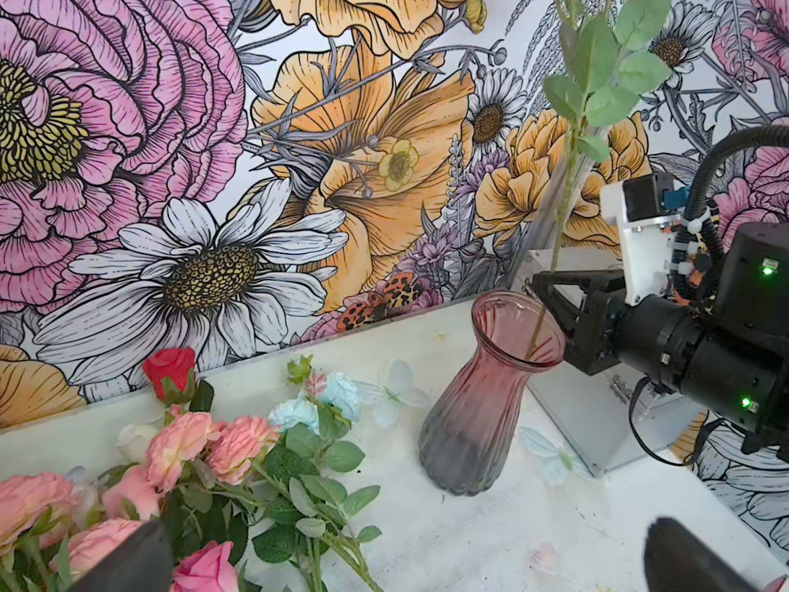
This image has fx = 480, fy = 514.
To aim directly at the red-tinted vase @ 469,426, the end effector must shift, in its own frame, down.
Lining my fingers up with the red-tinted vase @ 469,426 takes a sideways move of 6 centimeters to the right.
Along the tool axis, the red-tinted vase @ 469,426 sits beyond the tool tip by 33 centimeters.
